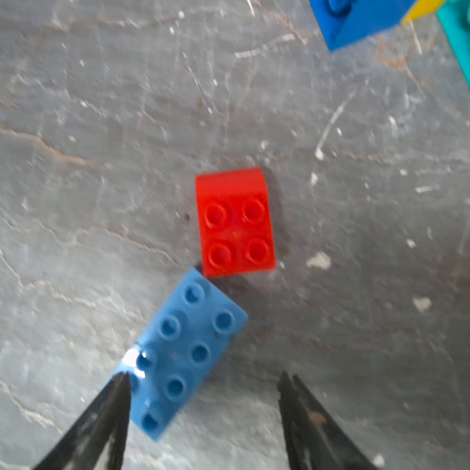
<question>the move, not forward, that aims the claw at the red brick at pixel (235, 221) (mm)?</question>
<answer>The in-plane displacement between the gripper axis and the red brick at pixel (235, 221) amounts to 11 mm right and 42 mm up.</answer>
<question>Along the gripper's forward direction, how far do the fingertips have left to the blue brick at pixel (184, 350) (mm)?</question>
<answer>To be level with the blue brick at pixel (184, 350), the gripper must still advance 14 mm.</answer>
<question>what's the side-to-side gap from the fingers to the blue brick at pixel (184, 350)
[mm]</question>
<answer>I need to move sideways to line up with the blue brick at pixel (184, 350), and the move is 11 mm left.</answer>
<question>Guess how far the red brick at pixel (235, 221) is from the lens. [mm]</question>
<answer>The camera sees the red brick at pixel (235, 221) at a depth of 113 mm.</answer>
